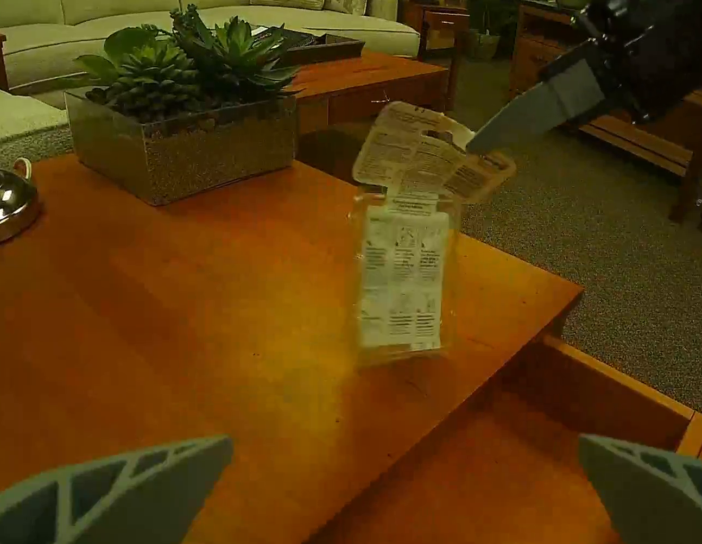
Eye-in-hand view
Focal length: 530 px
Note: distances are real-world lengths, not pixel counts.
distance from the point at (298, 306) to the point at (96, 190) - 1.0 feet.
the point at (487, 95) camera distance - 11.7 feet.
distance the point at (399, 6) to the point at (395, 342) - 11.5 feet.
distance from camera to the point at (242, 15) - 9.0 feet.
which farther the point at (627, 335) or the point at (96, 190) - The point at (627, 335).
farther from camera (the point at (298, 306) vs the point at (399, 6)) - The point at (399, 6).
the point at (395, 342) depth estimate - 1.1 feet.
